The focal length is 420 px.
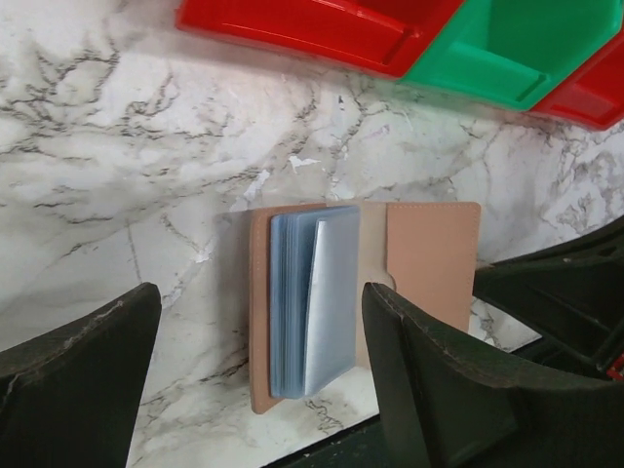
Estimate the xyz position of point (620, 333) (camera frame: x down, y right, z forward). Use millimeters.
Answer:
(54, 165, 236)

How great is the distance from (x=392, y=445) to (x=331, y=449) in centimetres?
18.2

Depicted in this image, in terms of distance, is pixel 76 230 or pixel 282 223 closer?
pixel 76 230

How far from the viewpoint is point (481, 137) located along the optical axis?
0.32 metres

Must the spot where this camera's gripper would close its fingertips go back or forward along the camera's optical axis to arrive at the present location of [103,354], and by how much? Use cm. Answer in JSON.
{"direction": "back", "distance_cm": 5.2}

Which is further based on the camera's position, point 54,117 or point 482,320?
point 482,320

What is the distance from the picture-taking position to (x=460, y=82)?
24.5cm

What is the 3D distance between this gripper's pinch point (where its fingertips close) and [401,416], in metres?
0.06

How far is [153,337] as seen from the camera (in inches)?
5.36

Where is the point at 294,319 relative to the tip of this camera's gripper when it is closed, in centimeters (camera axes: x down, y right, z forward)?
(2.2, 0.9, 6.3)

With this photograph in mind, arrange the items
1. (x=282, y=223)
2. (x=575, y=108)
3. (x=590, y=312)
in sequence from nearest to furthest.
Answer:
(x=282, y=223) < (x=590, y=312) < (x=575, y=108)

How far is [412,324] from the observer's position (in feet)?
0.34

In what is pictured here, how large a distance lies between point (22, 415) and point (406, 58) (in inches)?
8.34

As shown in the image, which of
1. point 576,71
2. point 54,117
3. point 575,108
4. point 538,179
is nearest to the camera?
point 54,117

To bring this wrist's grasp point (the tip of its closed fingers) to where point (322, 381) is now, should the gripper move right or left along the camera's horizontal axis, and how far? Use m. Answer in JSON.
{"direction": "right", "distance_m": 0.023}

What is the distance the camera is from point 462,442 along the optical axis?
2.86 inches

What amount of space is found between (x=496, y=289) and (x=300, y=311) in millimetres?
137

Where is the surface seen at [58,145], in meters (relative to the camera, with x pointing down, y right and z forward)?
(-0.036, -0.102, 0.163)

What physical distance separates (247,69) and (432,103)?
0.14 meters

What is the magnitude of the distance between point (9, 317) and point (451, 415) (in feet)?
0.55

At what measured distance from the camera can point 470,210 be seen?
26.2 cm

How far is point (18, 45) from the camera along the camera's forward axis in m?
0.15

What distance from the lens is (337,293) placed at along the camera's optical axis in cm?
22.8

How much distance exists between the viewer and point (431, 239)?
25.8 cm

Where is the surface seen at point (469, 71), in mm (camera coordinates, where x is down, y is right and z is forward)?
(-90, 87, 242)

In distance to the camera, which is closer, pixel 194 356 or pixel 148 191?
pixel 148 191

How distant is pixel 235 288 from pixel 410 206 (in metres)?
0.11
